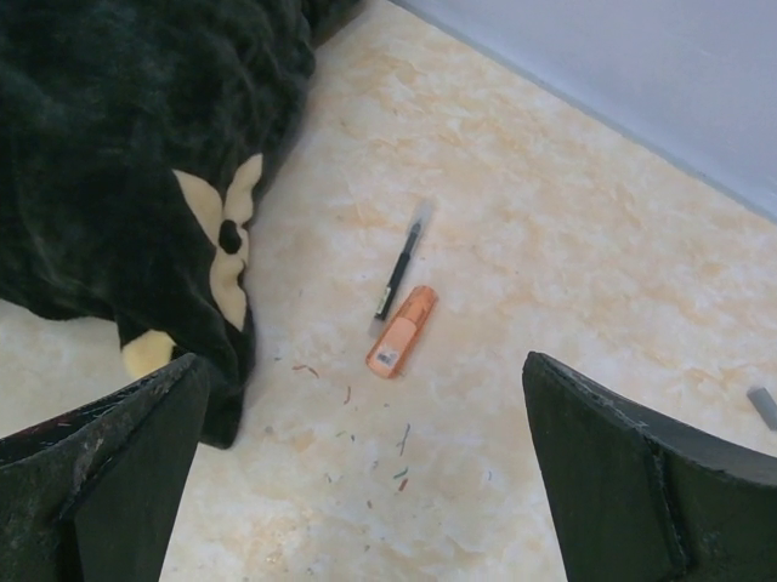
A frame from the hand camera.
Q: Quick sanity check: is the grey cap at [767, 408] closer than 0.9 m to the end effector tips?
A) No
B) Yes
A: B) Yes
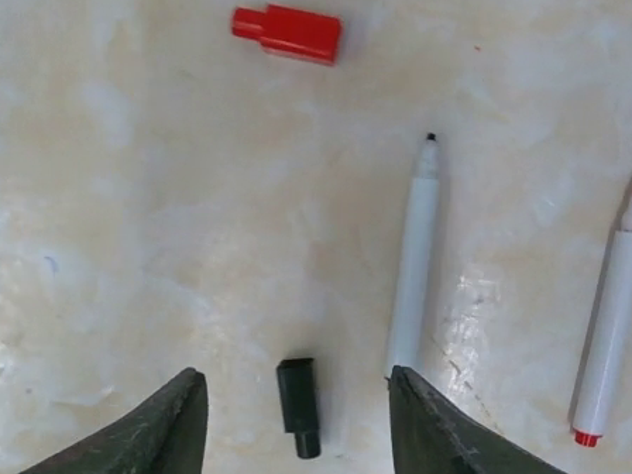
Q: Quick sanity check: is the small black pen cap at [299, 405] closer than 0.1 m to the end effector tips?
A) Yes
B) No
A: A) Yes
